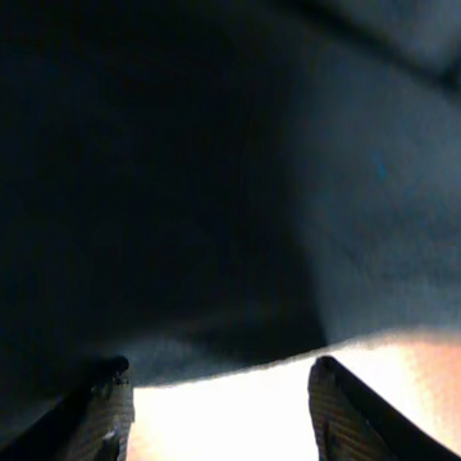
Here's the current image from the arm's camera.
Question: Where do I need to move, side to side and up and down, to be pointing at the cloth at column 205, row 187 (inches)? Leave out the unit. Count left and down as positive.
Answer: [0.1, -1.5]

Question: What distance along the pointing axis separates the jaws from the cloth at column 205, row 187 (inches)? Leave out the unit.
Answer: 0.7

